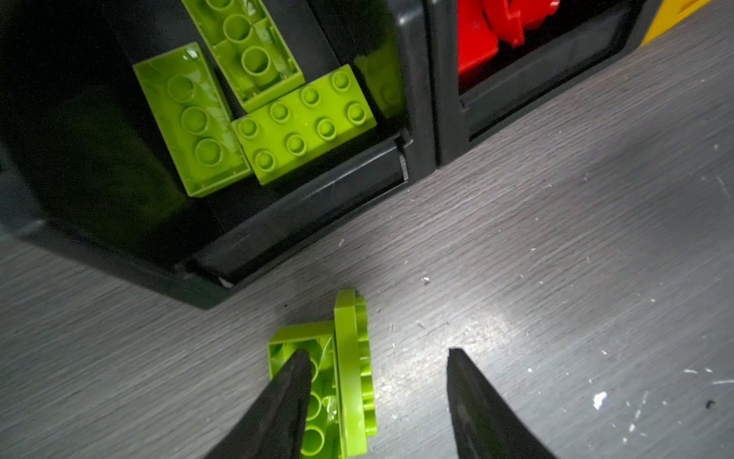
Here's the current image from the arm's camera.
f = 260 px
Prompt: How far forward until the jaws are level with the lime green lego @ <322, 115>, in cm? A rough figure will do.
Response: 7

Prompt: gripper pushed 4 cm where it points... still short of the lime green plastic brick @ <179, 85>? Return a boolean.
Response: true

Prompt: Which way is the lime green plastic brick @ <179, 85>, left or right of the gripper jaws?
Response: left

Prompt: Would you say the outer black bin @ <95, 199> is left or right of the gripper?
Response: left

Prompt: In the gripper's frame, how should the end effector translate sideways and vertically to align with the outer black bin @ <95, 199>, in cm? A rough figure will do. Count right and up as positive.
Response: [-9, 6]

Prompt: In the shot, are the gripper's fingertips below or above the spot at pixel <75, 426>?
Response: above

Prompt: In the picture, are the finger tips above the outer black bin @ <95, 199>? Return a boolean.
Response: false

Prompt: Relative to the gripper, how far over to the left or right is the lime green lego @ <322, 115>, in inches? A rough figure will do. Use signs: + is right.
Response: -1

